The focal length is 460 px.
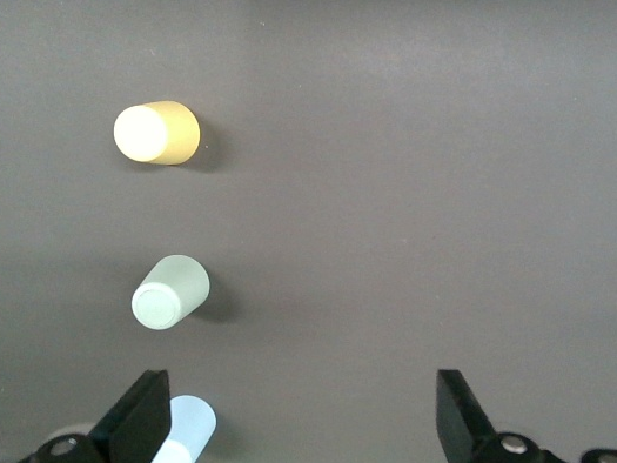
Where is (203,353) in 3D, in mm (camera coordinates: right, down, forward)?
(-140, 164, 618)

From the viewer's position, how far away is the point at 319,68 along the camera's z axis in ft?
1.73

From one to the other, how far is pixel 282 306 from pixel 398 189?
8.33 inches

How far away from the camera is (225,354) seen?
24.28 inches

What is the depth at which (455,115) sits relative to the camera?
532 mm

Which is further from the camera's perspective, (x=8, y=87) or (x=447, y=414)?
(x=8, y=87)

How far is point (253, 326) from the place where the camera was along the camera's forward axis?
606 millimetres

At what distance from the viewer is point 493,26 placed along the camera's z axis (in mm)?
508

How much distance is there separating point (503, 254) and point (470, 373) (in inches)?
6.67

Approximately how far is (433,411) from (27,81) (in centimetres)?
66.7

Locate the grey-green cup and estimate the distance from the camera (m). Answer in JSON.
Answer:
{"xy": [170, 292], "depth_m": 0.510}

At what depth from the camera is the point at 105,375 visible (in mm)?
631

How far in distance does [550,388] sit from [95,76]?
70.8 centimetres

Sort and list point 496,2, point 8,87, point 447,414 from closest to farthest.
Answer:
point 447,414, point 496,2, point 8,87

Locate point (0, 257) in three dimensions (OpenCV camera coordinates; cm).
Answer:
(-39.8, 3.4, 59.8)

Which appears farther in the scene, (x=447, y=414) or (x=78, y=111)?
(x=78, y=111)

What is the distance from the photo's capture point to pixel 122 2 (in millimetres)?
521

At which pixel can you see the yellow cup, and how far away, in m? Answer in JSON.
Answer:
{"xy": [156, 133], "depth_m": 0.468}

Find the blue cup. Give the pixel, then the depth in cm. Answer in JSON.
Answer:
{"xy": [182, 437], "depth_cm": 56.0}

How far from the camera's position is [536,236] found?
0.56 m
